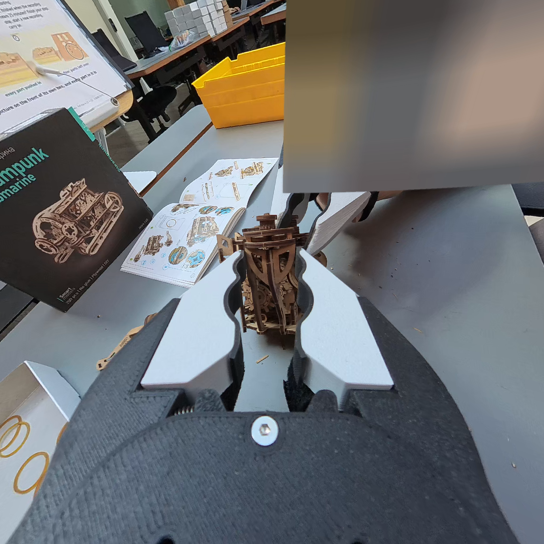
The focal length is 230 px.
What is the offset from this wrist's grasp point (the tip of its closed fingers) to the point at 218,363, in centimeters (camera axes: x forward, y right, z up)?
(-8.4, -1.6, -4.2)

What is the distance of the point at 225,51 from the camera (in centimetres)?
297.6

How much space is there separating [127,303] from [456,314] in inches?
13.99

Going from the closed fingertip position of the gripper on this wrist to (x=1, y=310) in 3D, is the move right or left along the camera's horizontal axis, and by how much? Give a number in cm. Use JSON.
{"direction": "left", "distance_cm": 40.4}

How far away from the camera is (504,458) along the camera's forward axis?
140mm

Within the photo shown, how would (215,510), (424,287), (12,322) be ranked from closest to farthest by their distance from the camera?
(215,510) → (424,287) → (12,322)

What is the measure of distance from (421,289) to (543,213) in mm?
326

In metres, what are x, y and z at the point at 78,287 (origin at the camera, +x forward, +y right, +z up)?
(0.314, -0.267, -0.021)

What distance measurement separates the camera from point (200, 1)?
2326 millimetres

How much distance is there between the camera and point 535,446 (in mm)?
140

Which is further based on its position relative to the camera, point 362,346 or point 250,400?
point 250,400

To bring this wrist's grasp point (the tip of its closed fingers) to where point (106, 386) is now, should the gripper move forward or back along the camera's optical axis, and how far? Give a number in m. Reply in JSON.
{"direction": "back", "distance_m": 0.090}

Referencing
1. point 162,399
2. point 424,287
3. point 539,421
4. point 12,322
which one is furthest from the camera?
point 12,322

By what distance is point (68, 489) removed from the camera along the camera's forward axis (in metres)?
0.045

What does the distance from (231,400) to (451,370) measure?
0.175m

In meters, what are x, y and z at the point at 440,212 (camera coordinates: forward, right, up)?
(0.268, 0.197, 0.070)

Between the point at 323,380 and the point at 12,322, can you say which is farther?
the point at 12,322

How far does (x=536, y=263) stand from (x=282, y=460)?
290 mm

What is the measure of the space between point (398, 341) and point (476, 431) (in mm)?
145

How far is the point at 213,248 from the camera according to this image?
306 mm

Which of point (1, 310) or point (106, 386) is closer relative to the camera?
point (106, 386)

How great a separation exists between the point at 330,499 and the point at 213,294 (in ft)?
0.238

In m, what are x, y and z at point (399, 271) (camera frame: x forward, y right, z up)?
(0.233, 0.130, 0.000)

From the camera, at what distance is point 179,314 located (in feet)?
0.283

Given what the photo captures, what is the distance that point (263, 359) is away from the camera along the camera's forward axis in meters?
0.210

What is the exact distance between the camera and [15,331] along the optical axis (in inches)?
12.06

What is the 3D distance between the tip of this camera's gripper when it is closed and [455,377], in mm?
167
